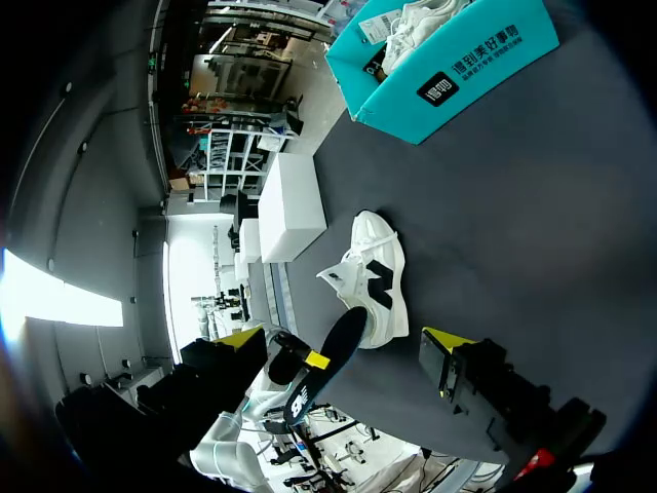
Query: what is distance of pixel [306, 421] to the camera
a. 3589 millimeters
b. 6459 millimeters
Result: a. 3589 millimeters
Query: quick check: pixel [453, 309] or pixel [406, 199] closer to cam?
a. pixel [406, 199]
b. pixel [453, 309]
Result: b. pixel [453, 309]
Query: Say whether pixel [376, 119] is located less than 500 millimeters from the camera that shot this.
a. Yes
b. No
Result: a. Yes
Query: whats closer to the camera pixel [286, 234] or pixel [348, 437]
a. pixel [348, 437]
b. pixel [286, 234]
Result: b. pixel [286, 234]
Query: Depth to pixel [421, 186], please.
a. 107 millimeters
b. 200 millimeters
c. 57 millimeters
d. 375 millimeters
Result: d. 375 millimeters
